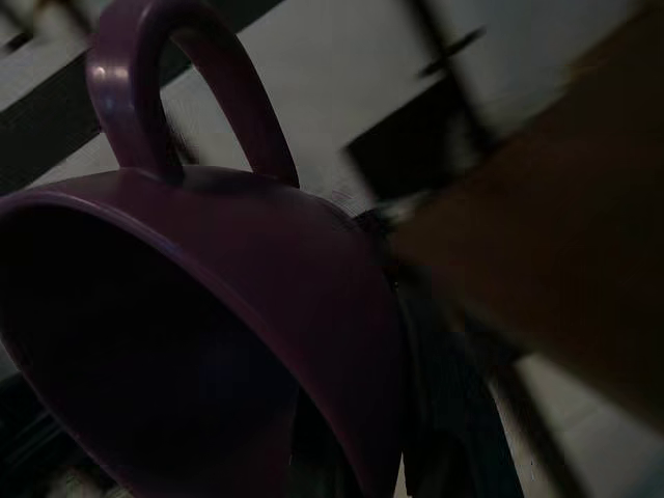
(1) Tell me the distance from the viewpoint to the spot at pixel (x=146, y=402). I need it in metres. Digits only.
Solution: 0.132
(2) In this picture, how far from the camera is the spot at pixel (x=37, y=354) (metres)? Digits only.
Solution: 0.107
(3) Is the spot at pixel (x=98, y=405) in excess of 0.2 m from the lens?
Solution: No.
(4) Need depth of the spot at pixel (x=255, y=95) from the camera. I need it in metres. Digits only.
Solution: 0.098
(5) Check which of the spot at pixel (x=23, y=302) and the spot at pixel (x=145, y=454) is farther from the camera.
Solution: spot at pixel (x=145, y=454)
